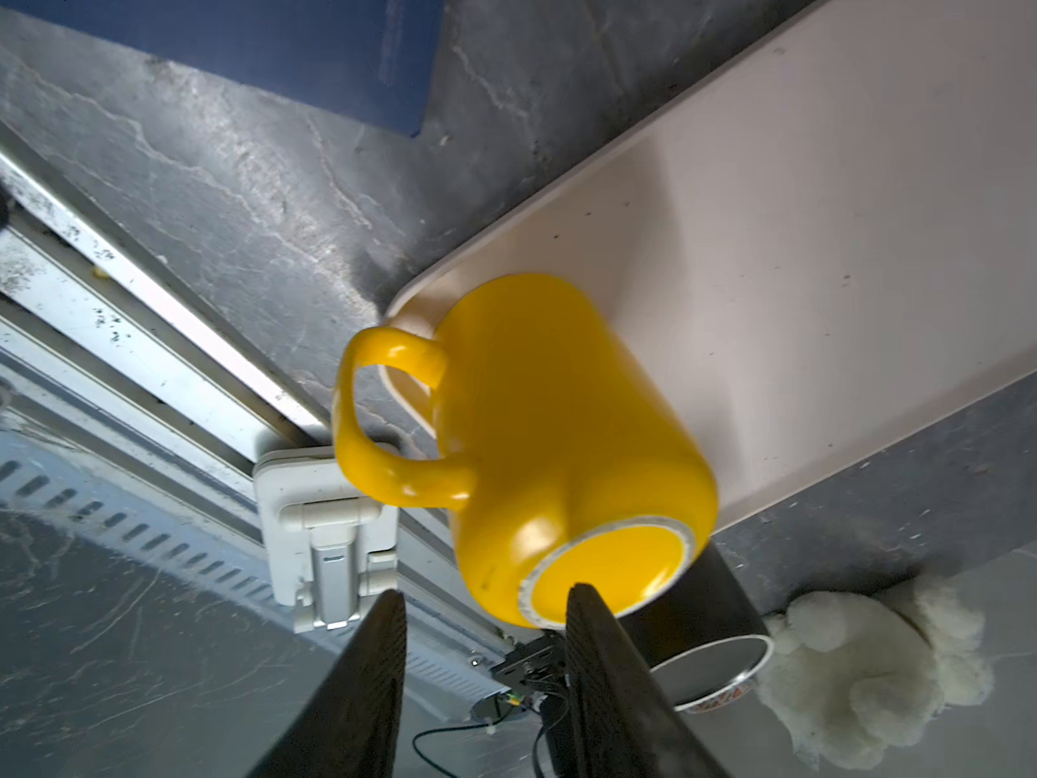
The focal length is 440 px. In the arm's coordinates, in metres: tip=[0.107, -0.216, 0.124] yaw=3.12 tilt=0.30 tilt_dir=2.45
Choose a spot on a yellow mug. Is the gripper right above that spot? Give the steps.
Yellow mug: at (571, 479)
Going straight down, the gripper lands at: (461, 502)
Error right in the picture ≈ 0.027 m
Error up in the picture ≈ 0.012 m
Picture right, in the arm's axes = (cos(yaw), sin(yaw)) = (cos(3.12), sin(3.12)) = (-1.000, 0.022)
Picture up, in the arm's axes = (-sin(yaw), cos(yaw)) = (-0.022, -1.000)
Move = error right * picture right + error up * picture up = 0.027 * (-1.000, 0.022) + 0.012 * (-0.022, -1.000) = (-0.027, -0.011) m
New position = tip + move = (0.107, -0.216) + (-0.027, -0.011) = (0.080, -0.227) m
Distance to move = sqrt((-0.027)^2 + (-0.011)^2) = 0.029 m
Lined up (within 0.02 m)? 0.029 >= 0.02, so no
